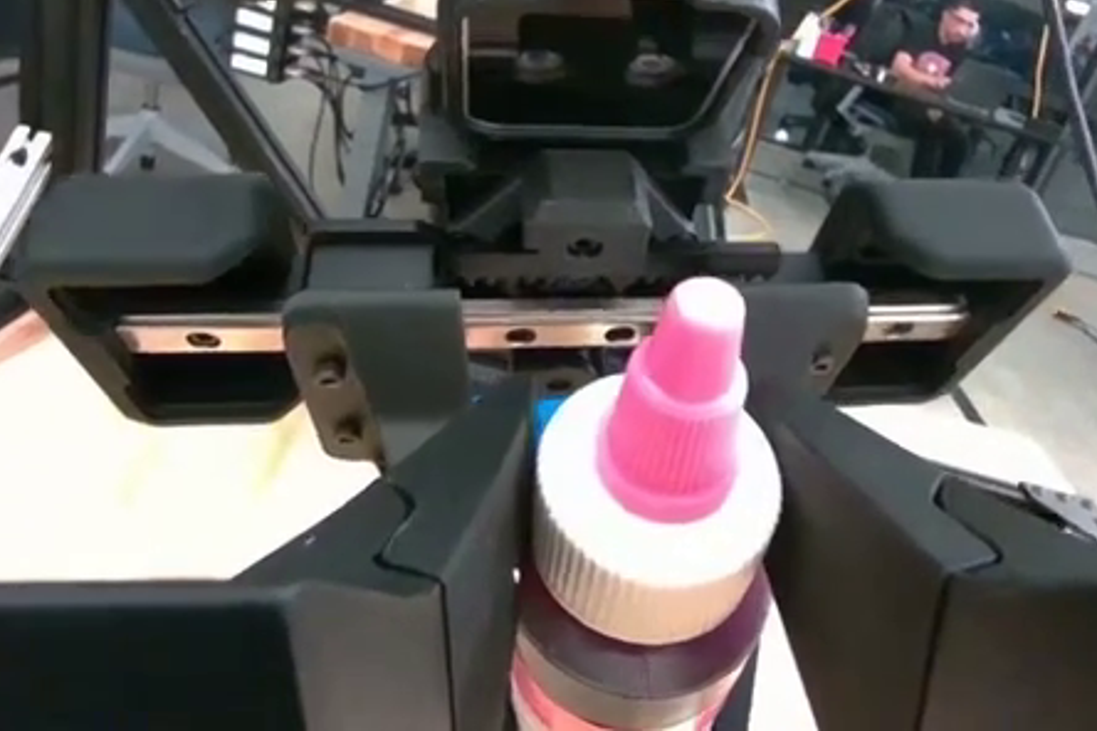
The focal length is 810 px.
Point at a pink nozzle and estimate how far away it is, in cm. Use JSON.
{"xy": [668, 450], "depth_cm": 7.7}
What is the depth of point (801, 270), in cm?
16.4
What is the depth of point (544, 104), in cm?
13.6
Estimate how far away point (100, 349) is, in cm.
14.2
